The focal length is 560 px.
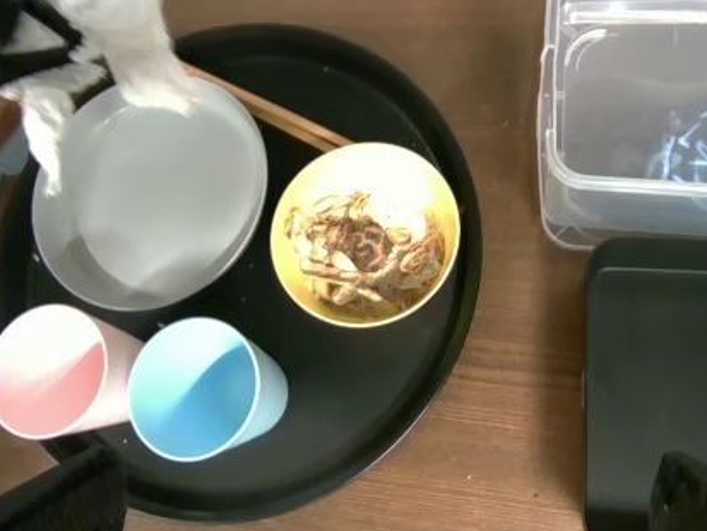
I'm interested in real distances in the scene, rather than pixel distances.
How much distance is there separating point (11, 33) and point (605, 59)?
0.365 meters

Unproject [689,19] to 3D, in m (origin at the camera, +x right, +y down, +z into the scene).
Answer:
(0.243, -0.178, 0.388)

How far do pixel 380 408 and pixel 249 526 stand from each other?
0.379ft

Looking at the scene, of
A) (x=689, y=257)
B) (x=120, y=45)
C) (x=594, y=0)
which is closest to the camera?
(x=120, y=45)

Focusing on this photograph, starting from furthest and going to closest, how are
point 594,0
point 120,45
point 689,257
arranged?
point 594,0 > point 689,257 > point 120,45

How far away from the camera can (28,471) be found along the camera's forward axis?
0.406 metres

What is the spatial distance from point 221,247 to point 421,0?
0.825 feet

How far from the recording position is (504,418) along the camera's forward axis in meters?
0.349

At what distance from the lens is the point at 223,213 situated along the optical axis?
42.2 centimetres

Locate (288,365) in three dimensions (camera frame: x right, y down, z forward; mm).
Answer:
(-44, 69, 383)

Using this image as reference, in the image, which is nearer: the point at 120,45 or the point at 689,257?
the point at 120,45

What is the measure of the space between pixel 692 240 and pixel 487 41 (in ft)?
0.690

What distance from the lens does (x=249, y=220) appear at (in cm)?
41.2

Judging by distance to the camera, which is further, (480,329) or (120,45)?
(480,329)

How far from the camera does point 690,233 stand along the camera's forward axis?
1.093 feet

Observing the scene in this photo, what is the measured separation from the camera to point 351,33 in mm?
449

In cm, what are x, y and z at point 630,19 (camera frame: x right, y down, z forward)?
(20.4, -18.0, 39.7)

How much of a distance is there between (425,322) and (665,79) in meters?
0.243

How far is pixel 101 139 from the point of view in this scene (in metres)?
0.453

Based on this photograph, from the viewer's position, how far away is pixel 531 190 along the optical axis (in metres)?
0.385

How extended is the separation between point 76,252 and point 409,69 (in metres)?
0.291

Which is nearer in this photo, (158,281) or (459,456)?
(459,456)

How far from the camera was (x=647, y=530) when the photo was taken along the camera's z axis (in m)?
0.313
